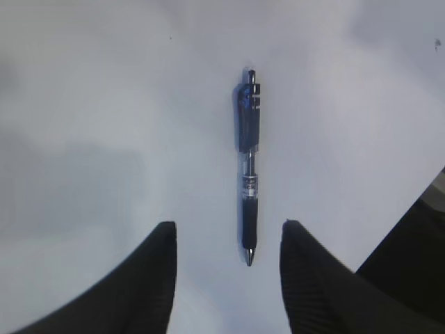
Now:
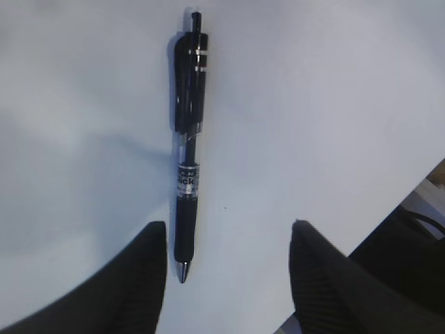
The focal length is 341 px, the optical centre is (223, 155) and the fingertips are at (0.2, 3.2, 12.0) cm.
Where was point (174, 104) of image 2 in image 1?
[238, 133]
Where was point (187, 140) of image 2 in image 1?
[248, 157]
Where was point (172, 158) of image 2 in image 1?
[238, 170]
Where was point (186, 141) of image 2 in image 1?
[248, 158]
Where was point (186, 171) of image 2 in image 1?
[249, 179]
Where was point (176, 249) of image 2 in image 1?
[244, 239]
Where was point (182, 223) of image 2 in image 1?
[247, 218]
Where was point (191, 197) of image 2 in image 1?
[253, 199]
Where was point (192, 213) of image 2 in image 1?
[254, 210]
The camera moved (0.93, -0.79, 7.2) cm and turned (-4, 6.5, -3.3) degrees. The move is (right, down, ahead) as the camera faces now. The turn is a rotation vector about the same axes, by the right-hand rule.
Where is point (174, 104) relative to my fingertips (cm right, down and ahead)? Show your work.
Same point in image 1: (238, 133)
Lens distortion: small
With the camera's turn undone = (238, 133) rotated by (4, -6.5, 3.3) degrees = (201, 109)
Shift in x = 201 - 174 = 27 px
Pixels from centre = 201 - 223 = -22 px
Depth = (focal length * move right - pixels from centre * move ahead) / shift = (341 * 0.93 - (-22) * 7.2) / 27 = (317.13 - (-158.4)) / 27 = 475.53 / 27 = 17.6 cm
Right of the camera = (x - centre x) * depth / focal length = (174 - 223) * 17.6 / 341 = -2.5 cm
Down from the camera = (y - centre y) * depth / focal length = (104 - 155) * 17.6 / 341 = -2.6 cm
Offset = (right, down, depth) - fingertips = (-2.5, -2.6, 17.6) - (0.2, 3.2, 12.0) = (-2.7, -5.8, 5.6) cm
Between the fingers? no
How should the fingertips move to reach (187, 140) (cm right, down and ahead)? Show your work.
Same point in image 1: (248, 157)
Lens distortion: small
With the camera's turn undone = (248, 157) rotated by (4, -6.5, 3.3) degrees = (210, 133)
Shift in x = 210 - 187 = 23 px
Pixels from centre = 210 - 223 = -13 px
Depth = (focal length * move right - pixels from centre * move ahead) / shift = (341 * 0.93 - (-13) * 7.2) / 23 = (317.13 - (-93.6)) / 23 = 410.73 / 23 = 17.9 cm
Right of the camera = (x - centre x) * depth / focal length = (187 - 223) * 17.9 / 341 = -1.9 cm
Down from the camera = (y - centre y) * depth / focal length = (140 - 155) * 17.9 / 341 = -0.8 cm
Offset = (right, down, depth) - fingertips = (-1.9, -0.8, 17.9) - (0.2, 3.2, 12.0) = (-2.1, -4.0, 5.9) cm
Between the fingers? no
